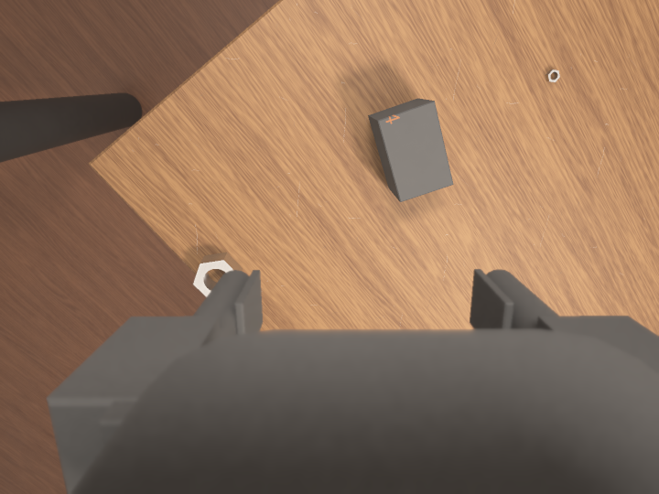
Along the camera's viewing axis, the nut seen at (x=213, y=263) is 40.5 cm out.
Along the camera's viewing axis, the box seen at (x=411, y=148) is 34.8 cm out.
Along the camera's viewing axis, the surface at (x=38, y=325) is 143.6 cm out.
Along the camera's viewing axis, the surface at (x=247, y=236) is 41.9 cm out.
Along the camera's viewing axis, the surface at (x=490, y=5) is 36.2 cm out.
Along the camera's viewing axis, the surface at (x=389, y=235) is 42.9 cm out.
Of the surface at (x=582, y=235) and the surface at (x=101, y=257), the shallower in depth is the surface at (x=582, y=235).
